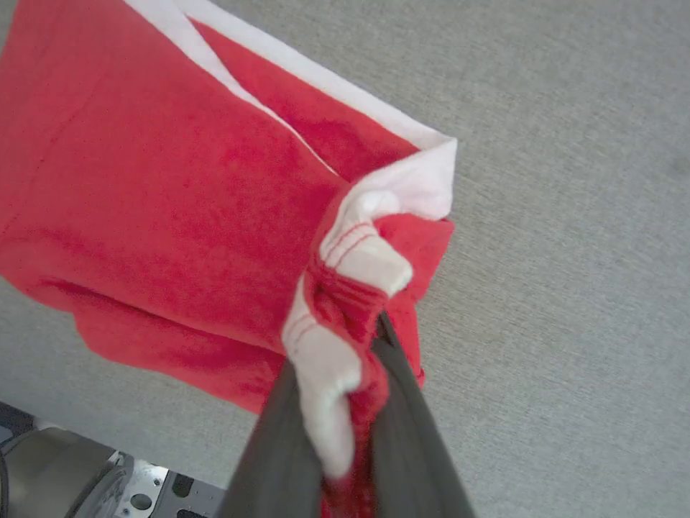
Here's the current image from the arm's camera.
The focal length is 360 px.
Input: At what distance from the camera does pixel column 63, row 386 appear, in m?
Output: 0.192 metres.
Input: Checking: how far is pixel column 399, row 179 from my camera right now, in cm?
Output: 14.4 centimetres.
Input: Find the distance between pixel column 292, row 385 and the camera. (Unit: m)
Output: 0.070 metres.
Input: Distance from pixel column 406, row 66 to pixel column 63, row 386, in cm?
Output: 24.8 centimetres.
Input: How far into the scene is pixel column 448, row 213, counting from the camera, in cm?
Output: 16.8 centimetres.
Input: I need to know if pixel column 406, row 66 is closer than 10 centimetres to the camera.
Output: No.
